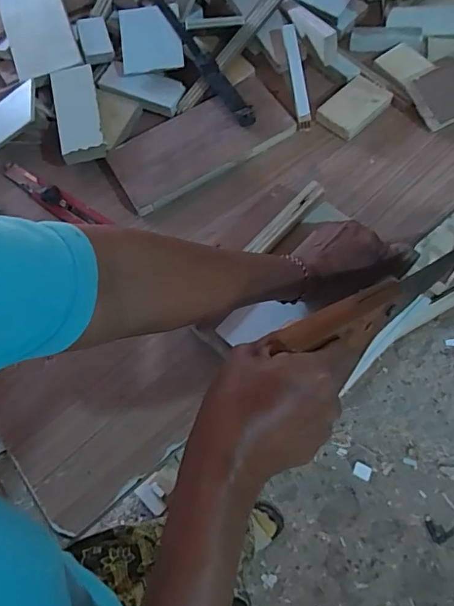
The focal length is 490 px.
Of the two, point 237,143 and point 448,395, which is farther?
point 448,395

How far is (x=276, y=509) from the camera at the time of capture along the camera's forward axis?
1.122 m

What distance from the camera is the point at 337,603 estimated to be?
1054 millimetres

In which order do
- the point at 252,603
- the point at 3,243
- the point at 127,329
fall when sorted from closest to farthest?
the point at 3,243
the point at 127,329
the point at 252,603

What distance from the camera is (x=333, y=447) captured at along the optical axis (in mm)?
1173

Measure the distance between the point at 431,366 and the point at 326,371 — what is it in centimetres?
106.6

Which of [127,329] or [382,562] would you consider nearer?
[127,329]

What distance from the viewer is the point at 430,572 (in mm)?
1074

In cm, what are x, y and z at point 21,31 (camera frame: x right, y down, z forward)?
(-27.1, -35.7, 61.6)

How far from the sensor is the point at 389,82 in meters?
0.577

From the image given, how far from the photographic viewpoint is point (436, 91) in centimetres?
55.6

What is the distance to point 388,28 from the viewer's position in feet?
1.965

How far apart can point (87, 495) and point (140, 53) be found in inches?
21.12

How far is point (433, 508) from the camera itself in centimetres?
113.0

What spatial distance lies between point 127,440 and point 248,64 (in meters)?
0.467

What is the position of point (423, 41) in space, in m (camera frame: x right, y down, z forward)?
(0.250, -0.333, 0.606)

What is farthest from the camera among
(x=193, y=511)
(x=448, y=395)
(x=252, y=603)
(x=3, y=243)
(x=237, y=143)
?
(x=448, y=395)

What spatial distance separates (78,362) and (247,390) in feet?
0.910

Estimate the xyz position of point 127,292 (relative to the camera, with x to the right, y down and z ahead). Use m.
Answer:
(-0.060, -0.007, 0.294)

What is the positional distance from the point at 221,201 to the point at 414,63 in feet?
0.989

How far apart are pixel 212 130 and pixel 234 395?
394 mm

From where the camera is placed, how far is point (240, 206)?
548mm

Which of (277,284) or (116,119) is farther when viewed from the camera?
(116,119)
